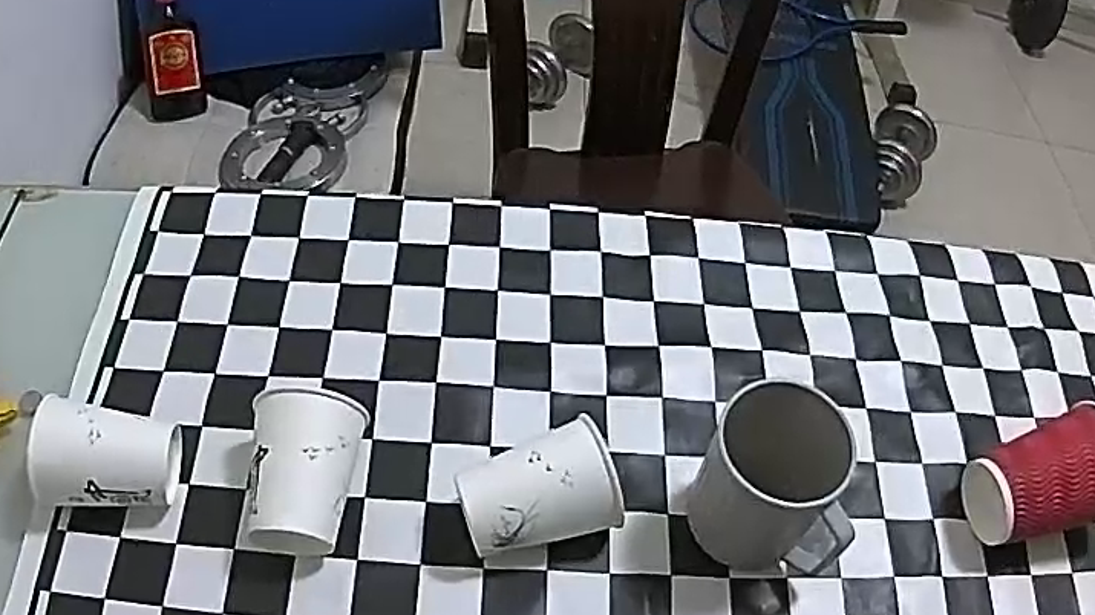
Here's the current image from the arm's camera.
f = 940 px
1. Going by the photo, to move the white paper cup at [556, 487] to where the red ribbed cup at [1066, 473] is, would you go right or left?
Right
2. Is the width of the white paper cup at [556, 487] greater than 5 inches? Yes or no?
No
